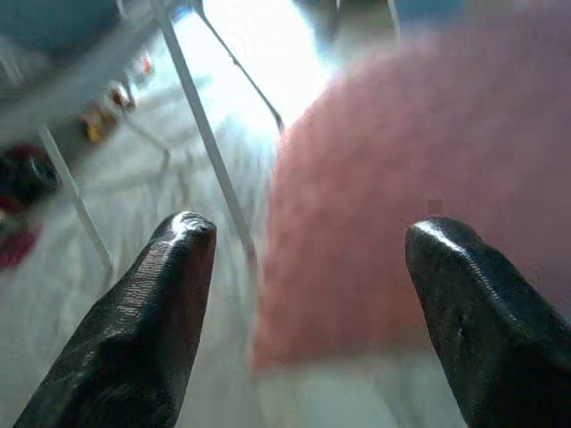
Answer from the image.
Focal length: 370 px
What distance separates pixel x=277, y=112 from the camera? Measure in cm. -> ~95.0 centimetres
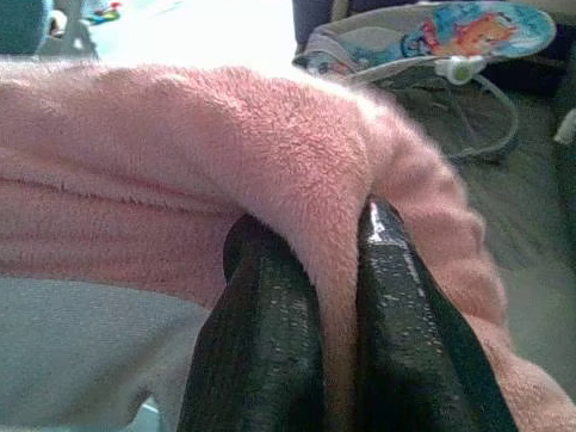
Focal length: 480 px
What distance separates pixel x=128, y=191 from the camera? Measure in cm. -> ~10.1 centimetres
